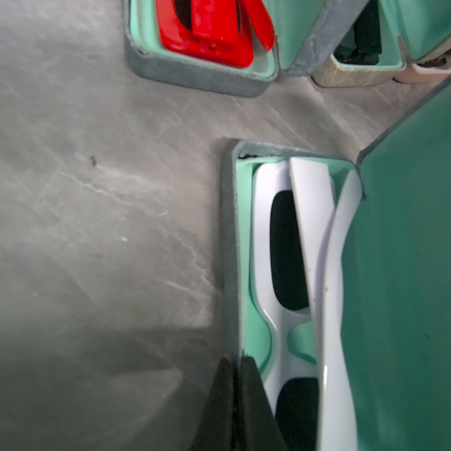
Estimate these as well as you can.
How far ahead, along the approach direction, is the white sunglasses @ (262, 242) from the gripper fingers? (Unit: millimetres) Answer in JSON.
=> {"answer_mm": 24}
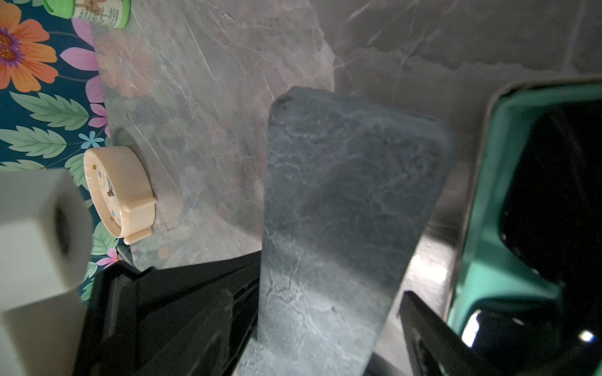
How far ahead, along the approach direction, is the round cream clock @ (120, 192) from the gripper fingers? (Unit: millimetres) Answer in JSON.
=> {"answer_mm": 169}
